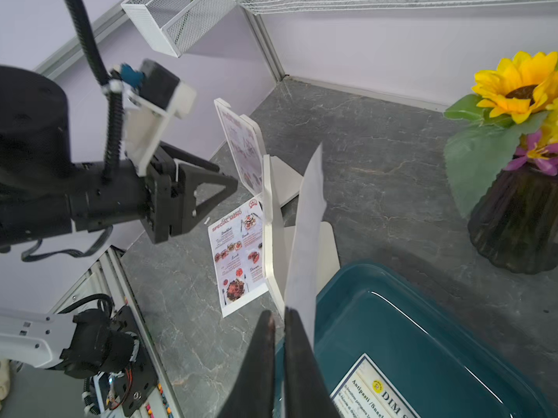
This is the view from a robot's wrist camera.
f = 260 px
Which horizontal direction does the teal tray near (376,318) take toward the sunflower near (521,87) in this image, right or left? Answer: Right
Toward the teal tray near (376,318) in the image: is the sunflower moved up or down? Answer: Down
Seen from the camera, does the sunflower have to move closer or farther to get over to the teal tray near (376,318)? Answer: Farther
